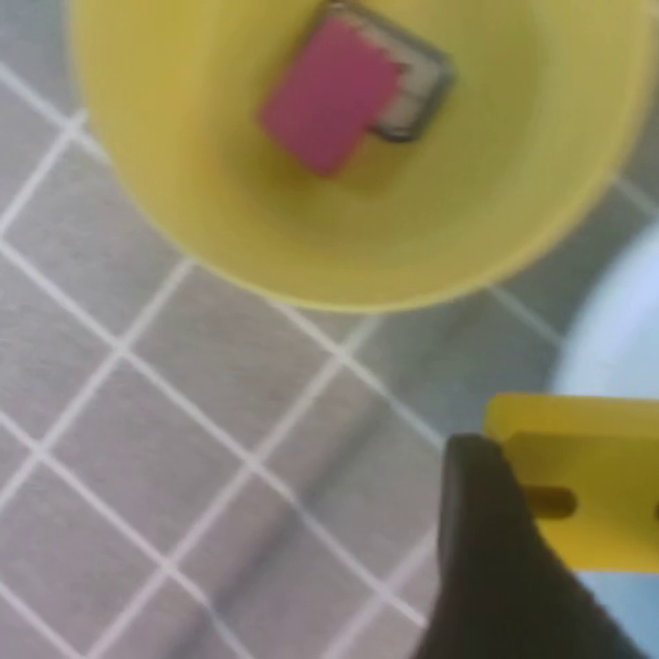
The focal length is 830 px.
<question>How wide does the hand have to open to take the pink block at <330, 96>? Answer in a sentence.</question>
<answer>From the image, the width of the pink block at <330, 96> is estimated at 1.2 inches.</answer>
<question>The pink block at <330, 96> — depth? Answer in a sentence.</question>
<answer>Looking through the camera, the pink block at <330, 96> is about 8.0 inches away.</answer>
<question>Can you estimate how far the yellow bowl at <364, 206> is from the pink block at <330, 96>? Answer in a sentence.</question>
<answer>The estimated distance from the yellow bowl at <364, 206> to the pink block at <330, 96> is 1.1 inches.</answer>
